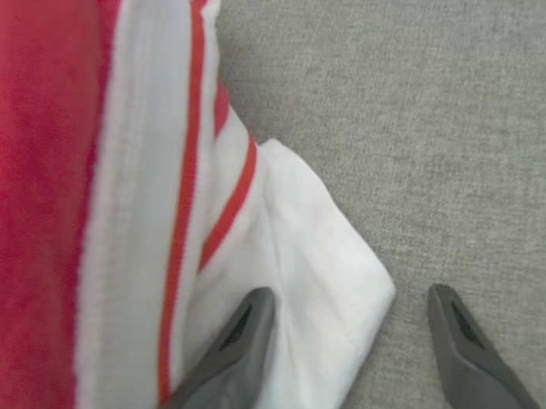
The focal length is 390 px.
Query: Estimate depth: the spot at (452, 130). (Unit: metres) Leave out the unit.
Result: 0.106
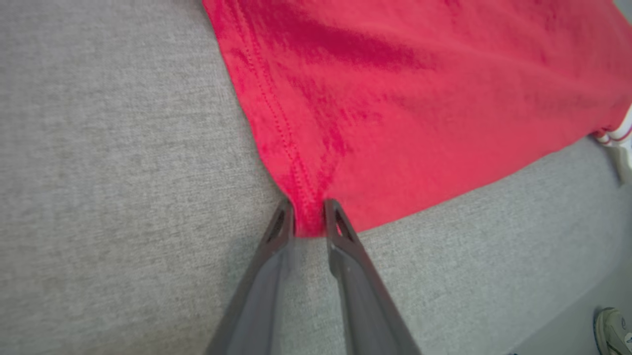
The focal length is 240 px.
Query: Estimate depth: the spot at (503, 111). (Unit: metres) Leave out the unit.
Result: 0.135
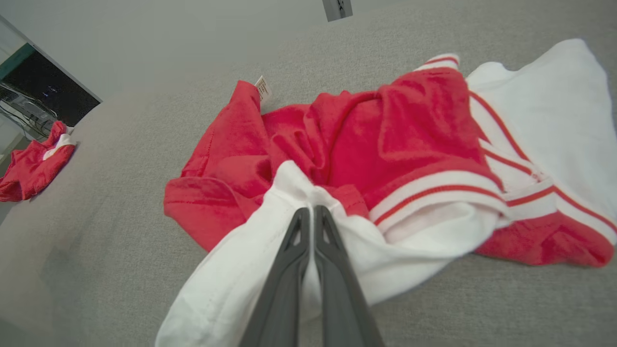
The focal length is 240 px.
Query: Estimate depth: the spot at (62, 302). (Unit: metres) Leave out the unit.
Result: 0.259
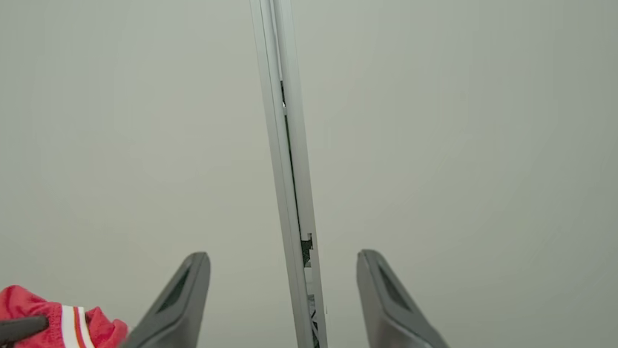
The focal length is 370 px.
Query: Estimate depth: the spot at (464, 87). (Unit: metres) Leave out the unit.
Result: 0.713
